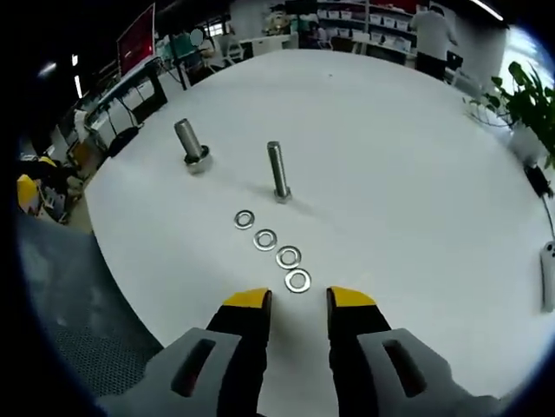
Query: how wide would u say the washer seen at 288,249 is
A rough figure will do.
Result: 20 millimetres
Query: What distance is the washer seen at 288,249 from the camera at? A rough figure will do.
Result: 143 millimetres
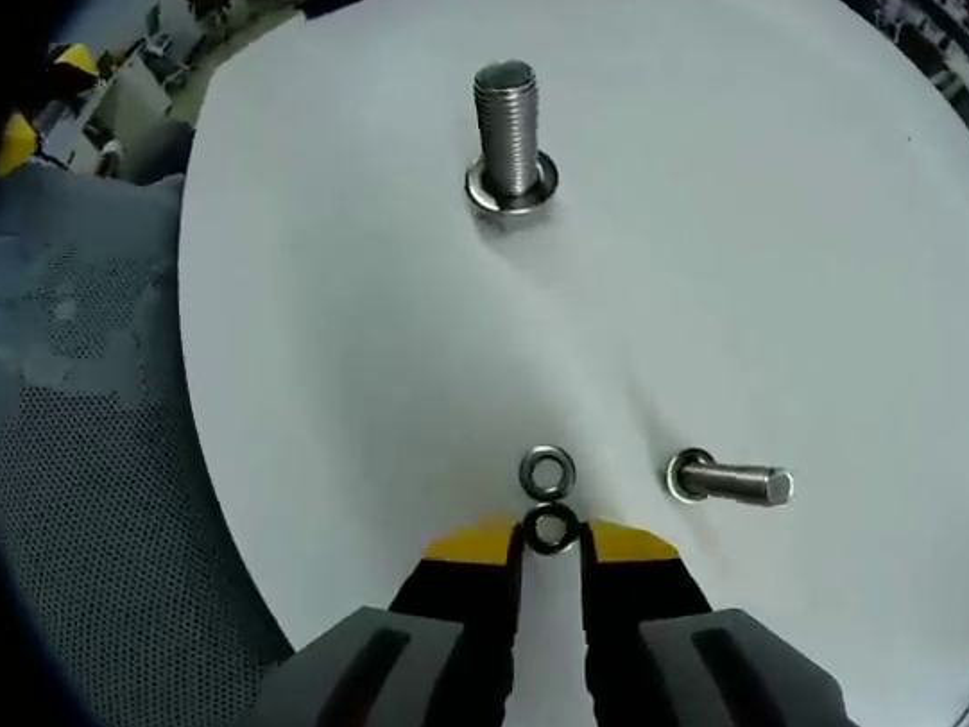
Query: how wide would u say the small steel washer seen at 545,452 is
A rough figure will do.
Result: 20 millimetres
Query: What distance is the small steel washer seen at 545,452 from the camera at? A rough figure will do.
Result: 127 millimetres
